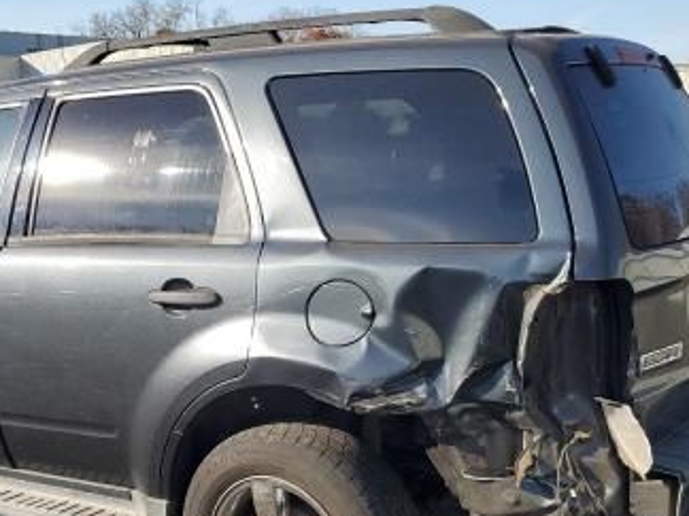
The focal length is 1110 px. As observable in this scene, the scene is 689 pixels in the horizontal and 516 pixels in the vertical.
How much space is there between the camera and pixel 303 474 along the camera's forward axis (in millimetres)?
3216

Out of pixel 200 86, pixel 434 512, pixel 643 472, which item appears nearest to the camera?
pixel 643 472

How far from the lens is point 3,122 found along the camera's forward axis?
4105mm

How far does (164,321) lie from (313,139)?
74 centimetres

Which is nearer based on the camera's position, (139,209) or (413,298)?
(413,298)

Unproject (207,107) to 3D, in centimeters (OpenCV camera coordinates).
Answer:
(-45, -49, 364)

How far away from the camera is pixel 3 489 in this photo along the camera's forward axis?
156 inches

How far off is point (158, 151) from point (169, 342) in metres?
0.68

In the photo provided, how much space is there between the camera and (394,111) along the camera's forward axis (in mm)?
3407

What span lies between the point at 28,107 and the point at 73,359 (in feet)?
3.31

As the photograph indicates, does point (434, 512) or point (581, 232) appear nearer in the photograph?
point (581, 232)

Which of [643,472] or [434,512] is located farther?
[434,512]

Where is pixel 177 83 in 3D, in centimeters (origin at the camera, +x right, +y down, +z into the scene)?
(-56, -58, 372)

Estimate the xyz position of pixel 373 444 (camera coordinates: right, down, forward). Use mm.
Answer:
(89, 579, 3440)

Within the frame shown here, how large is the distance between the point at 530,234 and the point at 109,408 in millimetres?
1480

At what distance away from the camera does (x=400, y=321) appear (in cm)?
315

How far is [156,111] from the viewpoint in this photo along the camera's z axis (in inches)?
148

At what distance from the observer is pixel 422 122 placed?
133 inches

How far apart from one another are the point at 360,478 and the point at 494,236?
782 millimetres

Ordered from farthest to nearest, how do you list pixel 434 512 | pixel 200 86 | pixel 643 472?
pixel 434 512
pixel 200 86
pixel 643 472

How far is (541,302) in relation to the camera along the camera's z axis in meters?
3.06

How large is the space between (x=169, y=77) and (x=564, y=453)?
178cm

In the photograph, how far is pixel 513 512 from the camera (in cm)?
312
